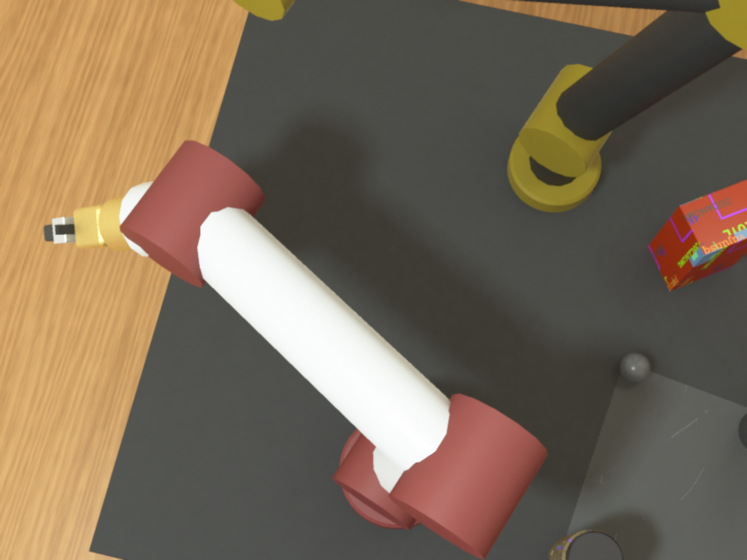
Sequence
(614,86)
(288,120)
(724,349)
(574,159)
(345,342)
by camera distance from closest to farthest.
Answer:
(345,342)
(614,86)
(574,159)
(724,349)
(288,120)

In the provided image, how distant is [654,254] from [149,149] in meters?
1.24

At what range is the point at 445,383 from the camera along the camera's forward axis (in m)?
1.40

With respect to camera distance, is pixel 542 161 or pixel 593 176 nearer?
pixel 542 161

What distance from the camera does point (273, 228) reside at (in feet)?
4.79

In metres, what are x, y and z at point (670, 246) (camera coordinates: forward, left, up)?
(1.379, -0.376, 0.042)

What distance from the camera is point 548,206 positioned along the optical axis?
1.45 m

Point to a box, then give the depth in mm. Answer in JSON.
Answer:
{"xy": [703, 236], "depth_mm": 1293}

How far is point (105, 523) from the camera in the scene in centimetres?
135.1

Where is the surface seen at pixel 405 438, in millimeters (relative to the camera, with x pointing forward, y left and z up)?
(1023, -30, -149)

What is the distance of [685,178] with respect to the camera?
148.3 centimetres

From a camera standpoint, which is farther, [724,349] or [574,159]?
[724,349]

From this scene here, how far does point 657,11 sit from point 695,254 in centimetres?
126.2

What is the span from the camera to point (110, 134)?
232.7cm

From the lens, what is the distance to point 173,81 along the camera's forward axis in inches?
93.05

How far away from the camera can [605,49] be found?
1538 millimetres

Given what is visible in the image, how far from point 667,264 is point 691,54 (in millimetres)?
451

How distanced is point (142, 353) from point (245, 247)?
3.798 feet
